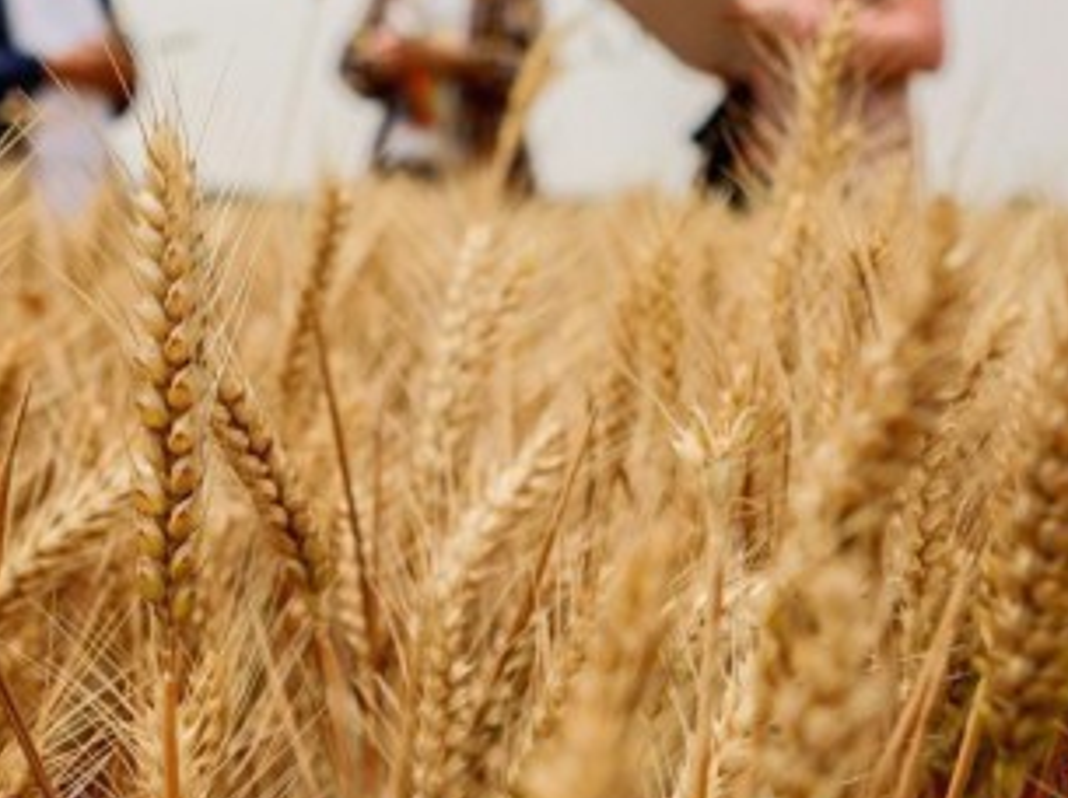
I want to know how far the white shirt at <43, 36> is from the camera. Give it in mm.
I'd estimate 3698 mm.
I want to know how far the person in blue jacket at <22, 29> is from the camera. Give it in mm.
I'd estimate 3670 mm.
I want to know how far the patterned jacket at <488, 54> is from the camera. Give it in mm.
I'd estimate 4063 mm.
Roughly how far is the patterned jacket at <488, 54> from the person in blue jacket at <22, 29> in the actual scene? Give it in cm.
Straight line: 93.5 cm.
